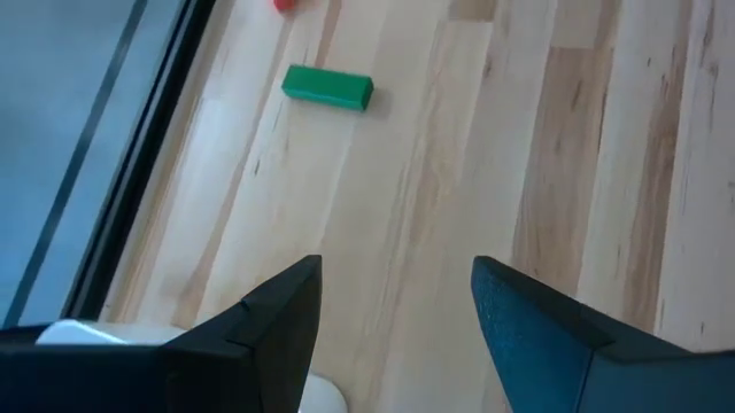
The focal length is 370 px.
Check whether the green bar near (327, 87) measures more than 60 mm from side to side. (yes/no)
no
